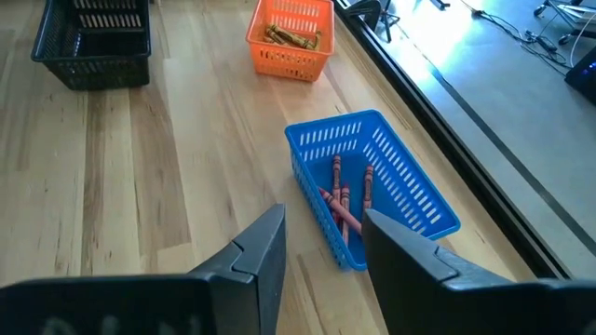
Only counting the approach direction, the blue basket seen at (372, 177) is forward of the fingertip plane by 223 mm.
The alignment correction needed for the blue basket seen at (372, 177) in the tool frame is 67 mm to the right and 75 mm down.
